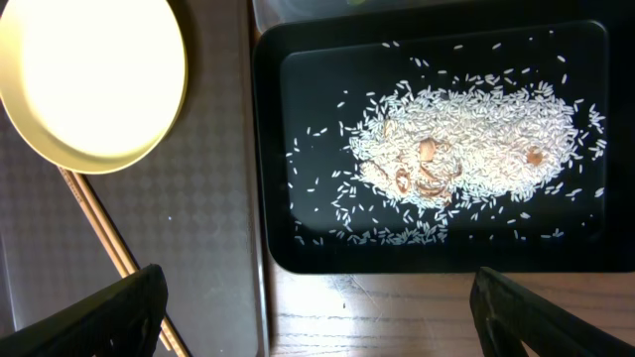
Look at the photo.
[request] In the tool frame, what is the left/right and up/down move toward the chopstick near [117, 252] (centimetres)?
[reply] 19.5 centimetres to the left / 12.7 centimetres down
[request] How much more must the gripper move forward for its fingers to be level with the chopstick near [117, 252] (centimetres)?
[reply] 18.2 centimetres
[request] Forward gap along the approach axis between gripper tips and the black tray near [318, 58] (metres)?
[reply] 0.211 metres
